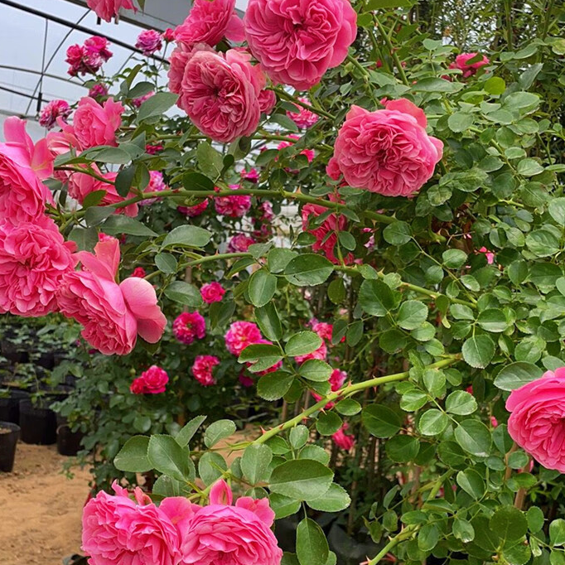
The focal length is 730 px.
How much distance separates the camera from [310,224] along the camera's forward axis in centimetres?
98

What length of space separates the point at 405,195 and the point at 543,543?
386 mm

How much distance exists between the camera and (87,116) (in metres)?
0.86

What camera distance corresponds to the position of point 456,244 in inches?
40.2

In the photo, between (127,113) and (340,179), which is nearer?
(340,179)

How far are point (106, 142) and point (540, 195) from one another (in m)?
0.52

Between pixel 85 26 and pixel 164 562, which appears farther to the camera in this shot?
pixel 85 26

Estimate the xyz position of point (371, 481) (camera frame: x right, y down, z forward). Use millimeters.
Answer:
(277, 620, 2276)

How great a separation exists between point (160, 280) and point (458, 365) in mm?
1670

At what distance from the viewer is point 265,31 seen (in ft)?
2.34

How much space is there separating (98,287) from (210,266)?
1.51 metres

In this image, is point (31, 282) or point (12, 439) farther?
point (12, 439)

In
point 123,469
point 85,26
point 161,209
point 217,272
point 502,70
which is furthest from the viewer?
point 85,26

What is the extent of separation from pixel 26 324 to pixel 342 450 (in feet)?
15.7

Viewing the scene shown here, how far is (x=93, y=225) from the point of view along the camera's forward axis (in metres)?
0.77

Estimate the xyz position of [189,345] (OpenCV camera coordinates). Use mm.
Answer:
(-343, 233, 2704)

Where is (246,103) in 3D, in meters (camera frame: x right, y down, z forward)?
(-0.04, -0.19, 0.77)

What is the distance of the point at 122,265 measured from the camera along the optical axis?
0.89 meters

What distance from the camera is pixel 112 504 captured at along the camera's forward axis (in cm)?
52

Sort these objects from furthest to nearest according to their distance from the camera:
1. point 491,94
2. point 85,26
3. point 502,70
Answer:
point 85,26
point 502,70
point 491,94

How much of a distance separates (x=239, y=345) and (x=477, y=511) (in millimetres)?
1545

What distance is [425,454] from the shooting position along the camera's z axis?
738mm

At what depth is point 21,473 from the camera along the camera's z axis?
435 centimetres
